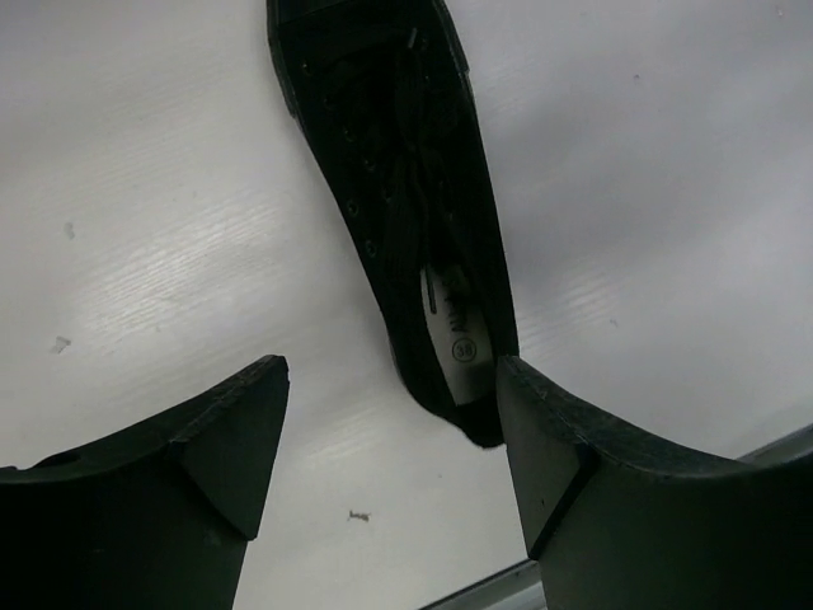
Q1. how far is the black shoe located at x=371, y=70 off the gripper centerline, left or right? Tell me briefly.
A1. My estimate is 0.4 in to the left.

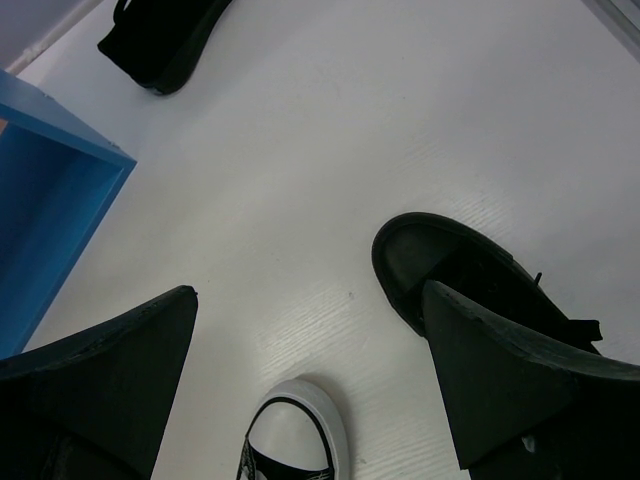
Q2. how far is the black shoe located at x=156, y=40 off the gripper centerline, left or right? Tell me briefly.
A2. My estimate is 6.1 in to the left.

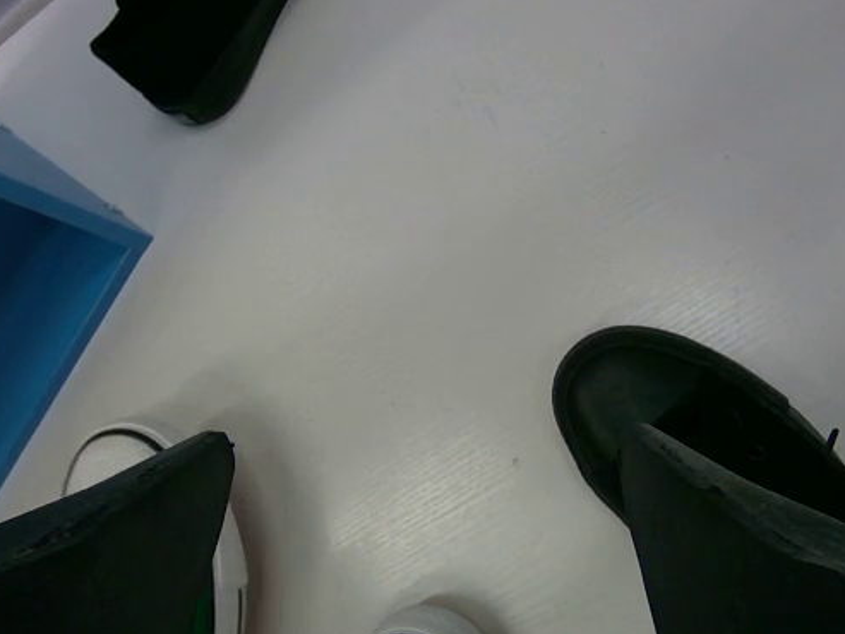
Q3. how far is the black shoe located at x=197, y=2 off the gripper centerline, left or right? Tell me briefly.
A3. My estimate is 5.4 in to the left.

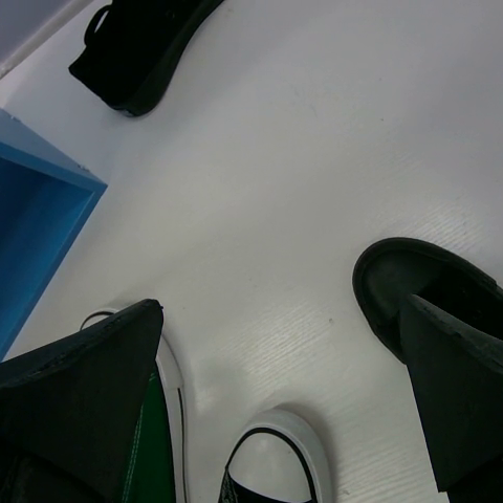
Q4. how far is the black shoe located at x=136, y=39 off the gripper centerline, left or right? Tell me briefly.
A4. My estimate is 5.6 in to the left.

